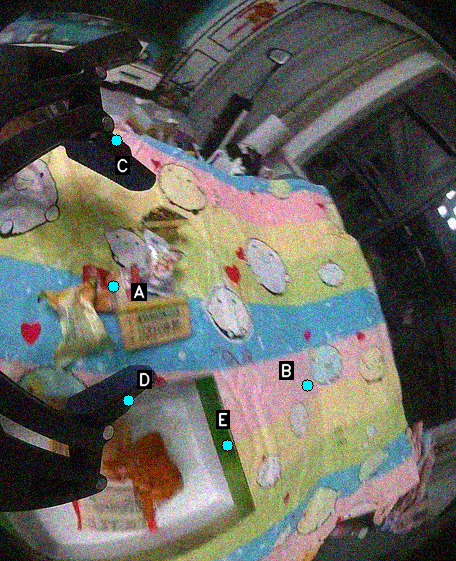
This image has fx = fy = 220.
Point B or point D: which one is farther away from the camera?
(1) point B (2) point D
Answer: 1
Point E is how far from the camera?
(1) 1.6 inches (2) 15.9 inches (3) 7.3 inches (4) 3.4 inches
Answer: 3
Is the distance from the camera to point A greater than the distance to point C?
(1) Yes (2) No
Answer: 1
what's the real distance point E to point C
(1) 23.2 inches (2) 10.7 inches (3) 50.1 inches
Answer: 2
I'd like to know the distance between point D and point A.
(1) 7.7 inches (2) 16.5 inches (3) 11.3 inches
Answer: 1
